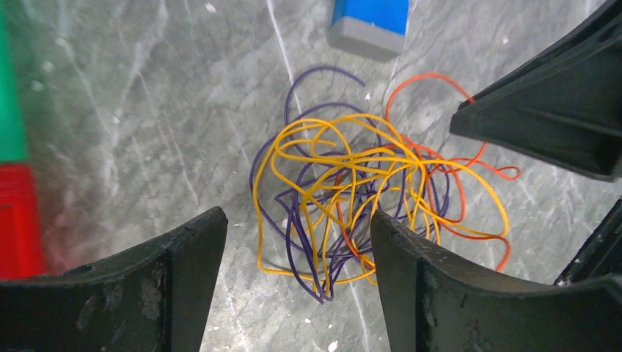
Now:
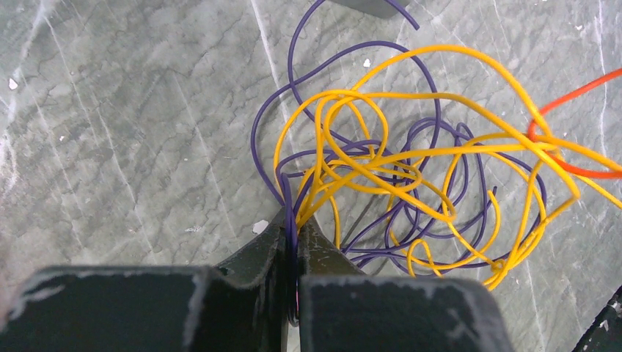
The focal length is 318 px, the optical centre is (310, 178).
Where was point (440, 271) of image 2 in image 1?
hidden
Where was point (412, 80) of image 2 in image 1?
[402, 108]
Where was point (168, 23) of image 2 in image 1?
[222, 71]
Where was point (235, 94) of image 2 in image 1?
[270, 123]
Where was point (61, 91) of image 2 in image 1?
[148, 124]
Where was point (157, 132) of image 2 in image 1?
[214, 152]
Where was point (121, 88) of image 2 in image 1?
[189, 120]
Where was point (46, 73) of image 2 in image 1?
[138, 111]
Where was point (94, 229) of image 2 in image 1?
[169, 224]
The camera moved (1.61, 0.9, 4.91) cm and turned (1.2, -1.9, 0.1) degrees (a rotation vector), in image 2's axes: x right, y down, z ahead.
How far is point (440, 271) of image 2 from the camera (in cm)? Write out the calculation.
Same point in image 1: hidden, so can't triangulate
Depth ≈ 18.4 cm
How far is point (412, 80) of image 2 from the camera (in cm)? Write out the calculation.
Same point in image 1: (402, 108)
Lens distortion: small
Corrected for the turn = (402, 108) rotated by (-1.2, 1.9, -0.1) degrees = (413, 114)
Shift in y = 114 − 80 = 34 px
Pixels from centre = 114 − 178 = -64 px
Depth = (focal length × move down − pixels from centre × move ahead) ÷ shift = (318 × 0.9 − (-64) × 4.91) ÷ 34 = (286.2 − (-314.24)) ÷ 34 = 600.44 ÷ 34 = 17.7 cm
